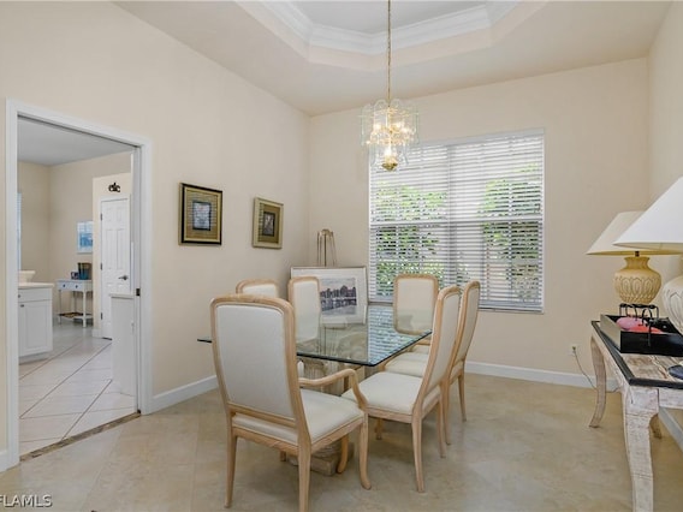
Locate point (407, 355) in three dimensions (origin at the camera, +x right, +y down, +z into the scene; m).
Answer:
(0.51, 0.77, 3.14)

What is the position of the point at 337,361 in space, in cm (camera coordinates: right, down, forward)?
(-2, 53, 206)

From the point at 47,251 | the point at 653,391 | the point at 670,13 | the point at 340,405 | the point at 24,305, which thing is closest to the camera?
the point at 653,391

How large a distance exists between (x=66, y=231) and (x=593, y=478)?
8521mm

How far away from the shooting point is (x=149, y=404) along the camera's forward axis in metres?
3.23

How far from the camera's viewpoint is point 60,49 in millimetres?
2653

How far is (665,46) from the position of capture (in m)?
3.01

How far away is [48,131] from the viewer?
18.5 feet

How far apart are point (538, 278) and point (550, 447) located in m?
1.89

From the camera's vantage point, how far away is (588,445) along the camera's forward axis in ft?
8.61

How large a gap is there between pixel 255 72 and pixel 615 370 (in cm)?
382

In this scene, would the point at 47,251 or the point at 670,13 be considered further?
the point at 47,251

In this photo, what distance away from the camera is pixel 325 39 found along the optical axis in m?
3.81

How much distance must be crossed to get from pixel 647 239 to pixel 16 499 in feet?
10.2

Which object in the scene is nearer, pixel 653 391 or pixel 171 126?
pixel 653 391

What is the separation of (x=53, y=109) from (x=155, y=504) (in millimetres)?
2404

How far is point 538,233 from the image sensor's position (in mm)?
4047

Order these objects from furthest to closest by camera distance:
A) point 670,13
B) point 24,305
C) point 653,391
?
point 24,305 → point 670,13 → point 653,391

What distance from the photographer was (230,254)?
13.2ft

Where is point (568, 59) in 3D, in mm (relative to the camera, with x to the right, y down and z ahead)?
(2057, -1783, 3649)

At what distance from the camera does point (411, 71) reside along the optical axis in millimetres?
3957

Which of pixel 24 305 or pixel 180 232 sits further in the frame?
pixel 24 305

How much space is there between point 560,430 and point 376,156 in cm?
238
